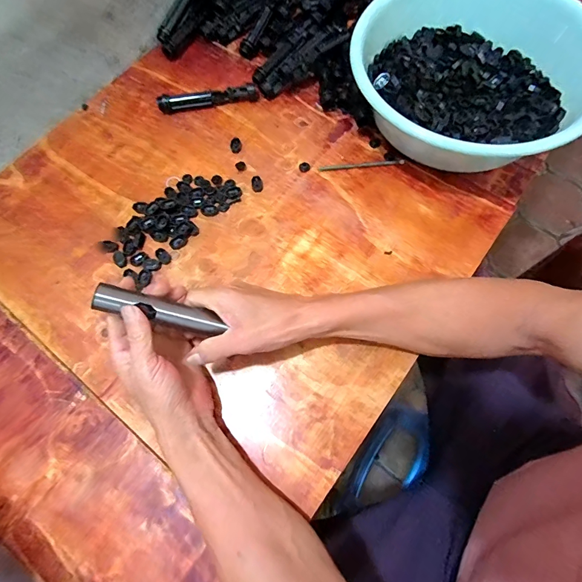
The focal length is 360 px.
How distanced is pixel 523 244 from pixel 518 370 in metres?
0.81

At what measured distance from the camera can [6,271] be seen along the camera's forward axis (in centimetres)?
45.8

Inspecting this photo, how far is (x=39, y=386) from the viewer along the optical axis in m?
0.41

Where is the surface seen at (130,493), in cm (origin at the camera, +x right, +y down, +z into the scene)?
(-16.3, 20.6, 36.5)

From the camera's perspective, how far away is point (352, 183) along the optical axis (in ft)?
1.58

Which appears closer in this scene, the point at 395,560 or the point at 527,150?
the point at 527,150

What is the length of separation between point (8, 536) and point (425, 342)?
45.7 cm

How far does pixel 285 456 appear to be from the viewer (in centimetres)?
37.4

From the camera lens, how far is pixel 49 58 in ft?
1.59

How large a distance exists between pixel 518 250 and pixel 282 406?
1069mm

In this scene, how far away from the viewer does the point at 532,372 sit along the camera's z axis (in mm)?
484

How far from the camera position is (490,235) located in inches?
17.73

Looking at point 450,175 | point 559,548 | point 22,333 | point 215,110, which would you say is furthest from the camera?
point 215,110

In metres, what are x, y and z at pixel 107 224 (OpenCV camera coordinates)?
(-0.243, -0.089, 0.477)

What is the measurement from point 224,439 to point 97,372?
0.17 meters

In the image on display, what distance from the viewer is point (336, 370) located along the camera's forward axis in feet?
1.31

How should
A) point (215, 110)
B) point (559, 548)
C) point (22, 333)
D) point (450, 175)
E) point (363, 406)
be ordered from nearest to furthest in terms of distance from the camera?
point (559, 548)
point (363, 406)
point (22, 333)
point (450, 175)
point (215, 110)

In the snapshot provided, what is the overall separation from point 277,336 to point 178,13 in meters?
0.57

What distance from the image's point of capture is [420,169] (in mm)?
485

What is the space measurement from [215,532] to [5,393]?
0.956 feet

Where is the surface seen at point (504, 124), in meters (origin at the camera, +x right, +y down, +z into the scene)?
(0.272, -0.211, 0.457)

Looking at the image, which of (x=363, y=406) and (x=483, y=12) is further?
(x=483, y=12)

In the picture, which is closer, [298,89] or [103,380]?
[103,380]
